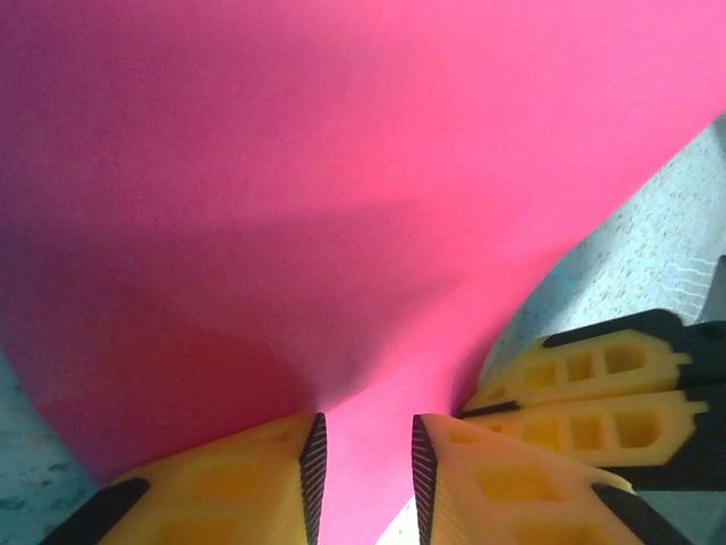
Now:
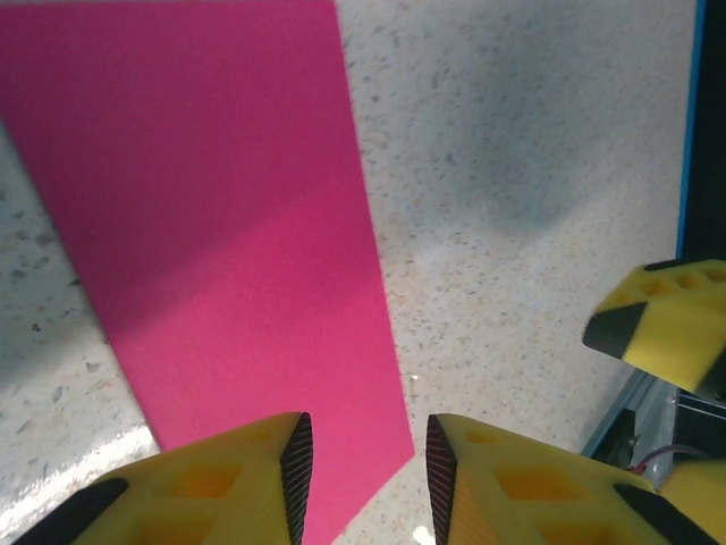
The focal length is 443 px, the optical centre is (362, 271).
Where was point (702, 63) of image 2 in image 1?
out of view
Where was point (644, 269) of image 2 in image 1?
moved
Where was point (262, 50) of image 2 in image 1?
out of view
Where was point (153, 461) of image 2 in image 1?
on the gripper
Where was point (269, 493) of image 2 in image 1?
on the gripper
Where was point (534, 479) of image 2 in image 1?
on the gripper
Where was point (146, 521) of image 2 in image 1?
on the gripper
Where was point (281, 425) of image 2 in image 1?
on the gripper
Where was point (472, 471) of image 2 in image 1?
on the gripper
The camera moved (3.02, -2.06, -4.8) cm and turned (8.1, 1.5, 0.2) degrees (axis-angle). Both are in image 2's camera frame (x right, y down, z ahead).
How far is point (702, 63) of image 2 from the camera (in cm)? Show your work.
Same point in image 1: out of view, so can't triangulate
Depth by eye ≈ 47.2 cm
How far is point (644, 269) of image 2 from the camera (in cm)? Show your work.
Same point in image 1: it moved, so can't triangulate
Depth by eye ≈ 18.2 cm
